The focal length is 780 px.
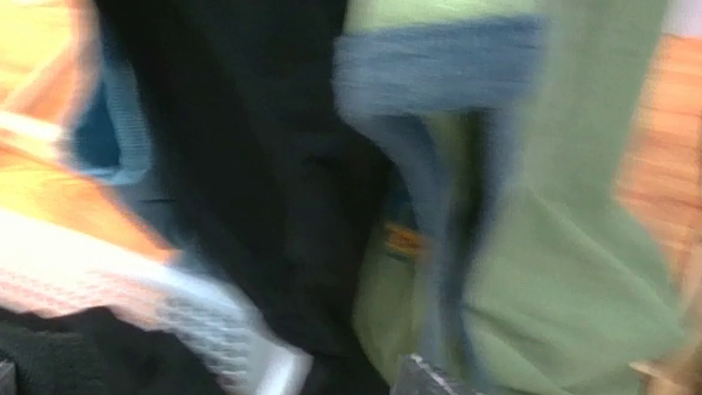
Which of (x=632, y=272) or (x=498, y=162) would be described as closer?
(x=498, y=162)

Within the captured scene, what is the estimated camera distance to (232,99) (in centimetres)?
29.1

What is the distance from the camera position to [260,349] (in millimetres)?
470

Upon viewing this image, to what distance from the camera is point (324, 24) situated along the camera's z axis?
0.29 m

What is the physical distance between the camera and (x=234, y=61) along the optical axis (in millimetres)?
270

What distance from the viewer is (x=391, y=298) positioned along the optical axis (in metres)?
0.48

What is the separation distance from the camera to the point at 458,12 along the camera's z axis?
0.15 meters

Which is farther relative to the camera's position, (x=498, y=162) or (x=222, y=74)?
(x=222, y=74)

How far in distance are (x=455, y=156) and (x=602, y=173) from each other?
0.755ft

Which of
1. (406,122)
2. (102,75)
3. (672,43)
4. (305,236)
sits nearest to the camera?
(406,122)

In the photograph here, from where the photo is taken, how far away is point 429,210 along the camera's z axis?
264 mm

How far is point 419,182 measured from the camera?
0.804ft

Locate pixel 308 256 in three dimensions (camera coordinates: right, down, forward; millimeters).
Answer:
(-21, 28, 376)

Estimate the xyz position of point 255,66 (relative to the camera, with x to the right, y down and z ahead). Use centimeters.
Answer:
(-3.4, -4.6, 27.9)

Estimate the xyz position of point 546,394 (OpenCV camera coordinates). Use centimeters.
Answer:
(11.0, 11.4, 46.5)

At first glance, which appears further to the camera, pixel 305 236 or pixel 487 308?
pixel 487 308

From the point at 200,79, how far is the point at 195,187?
58 millimetres

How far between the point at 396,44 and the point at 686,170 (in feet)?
1.89

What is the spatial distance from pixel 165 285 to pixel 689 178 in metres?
0.43

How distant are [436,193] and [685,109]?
0.53 meters

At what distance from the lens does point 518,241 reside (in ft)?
1.36

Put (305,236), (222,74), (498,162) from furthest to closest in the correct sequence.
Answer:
(305,236) → (222,74) → (498,162)

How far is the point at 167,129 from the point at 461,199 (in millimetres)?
113
